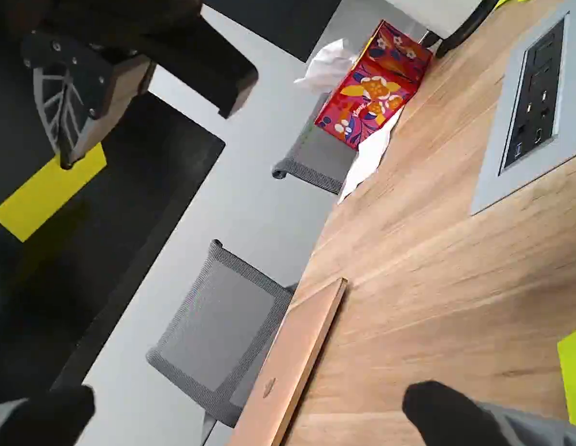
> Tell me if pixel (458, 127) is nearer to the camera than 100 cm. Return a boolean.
true
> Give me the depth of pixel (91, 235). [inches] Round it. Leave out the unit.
13
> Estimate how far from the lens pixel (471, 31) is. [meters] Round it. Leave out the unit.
0.74
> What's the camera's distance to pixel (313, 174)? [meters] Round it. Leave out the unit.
1.09
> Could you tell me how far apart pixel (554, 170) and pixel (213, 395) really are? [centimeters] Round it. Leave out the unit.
122
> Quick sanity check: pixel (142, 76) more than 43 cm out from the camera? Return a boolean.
false
